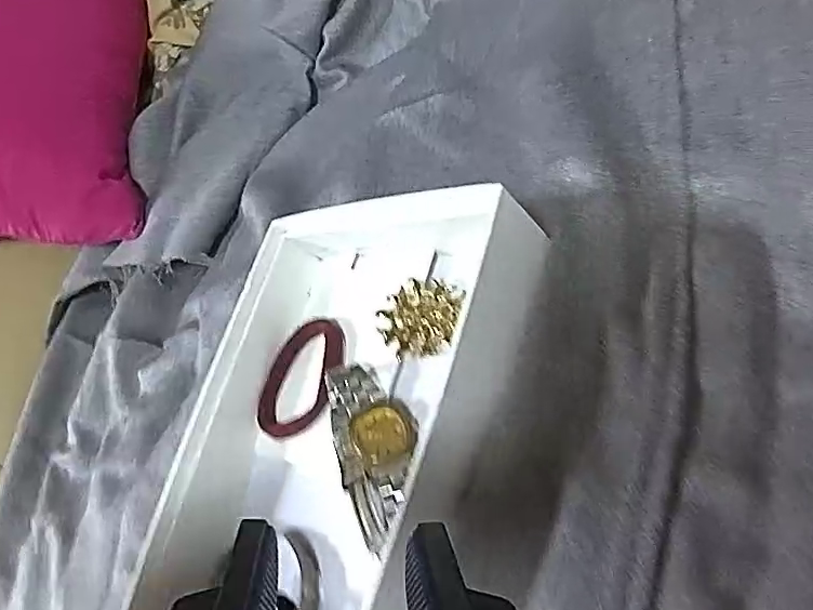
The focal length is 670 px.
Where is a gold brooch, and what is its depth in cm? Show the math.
Location: (424, 312)
Opposite edges: (407, 352), (427, 280)
Apparent size = √((427 - 407)² + (352 - 280)²) = 75 px
Real size ≈ 3.1 cm
Depth = focal length · real size / apparent size = 670 · 3.1 / 75 = 27.7 cm
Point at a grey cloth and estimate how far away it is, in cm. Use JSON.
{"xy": [802, 9], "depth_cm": 19.8}
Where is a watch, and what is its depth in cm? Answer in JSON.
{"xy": [375, 434], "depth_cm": 25.2}
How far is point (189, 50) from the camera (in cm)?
59.2
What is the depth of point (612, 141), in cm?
24.2
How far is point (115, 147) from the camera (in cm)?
54.5
